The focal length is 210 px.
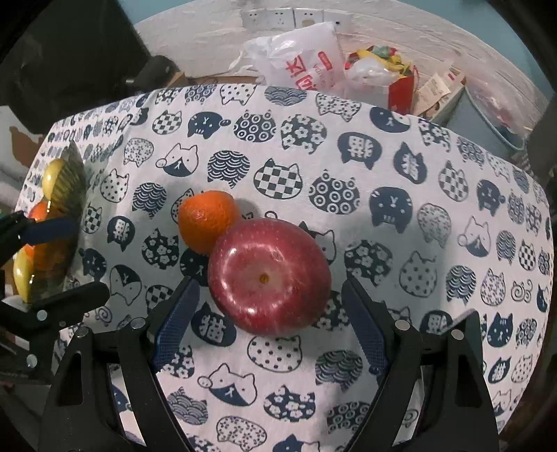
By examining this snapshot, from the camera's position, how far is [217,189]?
0.18m

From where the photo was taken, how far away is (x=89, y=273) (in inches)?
6.46

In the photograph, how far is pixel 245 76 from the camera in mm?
695

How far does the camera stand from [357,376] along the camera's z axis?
12.5cm

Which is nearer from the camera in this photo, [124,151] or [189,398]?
[189,398]

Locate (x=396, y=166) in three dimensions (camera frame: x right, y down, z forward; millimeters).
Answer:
(107, -50, 153)

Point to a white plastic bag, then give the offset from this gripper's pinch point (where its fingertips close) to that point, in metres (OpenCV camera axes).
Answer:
(303, 59), offset (0.088, -0.467, 0.302)

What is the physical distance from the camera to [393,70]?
33.6cm

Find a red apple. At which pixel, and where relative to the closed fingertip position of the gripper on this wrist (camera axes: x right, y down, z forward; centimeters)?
(270,278), offset (-0.1, -1.1, -2.9)

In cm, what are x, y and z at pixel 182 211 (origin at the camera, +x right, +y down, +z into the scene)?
(-6.1, -0.9, 14.2)

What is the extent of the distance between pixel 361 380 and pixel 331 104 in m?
0.24

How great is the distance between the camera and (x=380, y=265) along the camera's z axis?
0.485ft

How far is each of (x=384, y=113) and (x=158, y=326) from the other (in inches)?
8.76

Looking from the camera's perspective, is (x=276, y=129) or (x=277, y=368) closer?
(x=277, y=368)

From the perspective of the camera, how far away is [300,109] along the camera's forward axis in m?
0.17

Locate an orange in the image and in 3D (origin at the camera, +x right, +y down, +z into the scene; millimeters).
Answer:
(207, 219), at (-39, -4, 133)

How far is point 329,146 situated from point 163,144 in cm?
16.8

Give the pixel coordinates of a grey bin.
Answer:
[487,122]

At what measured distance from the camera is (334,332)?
140 millimetres

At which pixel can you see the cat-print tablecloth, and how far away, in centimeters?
(400, 243), 14.7 centimeters

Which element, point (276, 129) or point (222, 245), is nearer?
point (222, 245)

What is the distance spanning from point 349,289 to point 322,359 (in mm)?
76
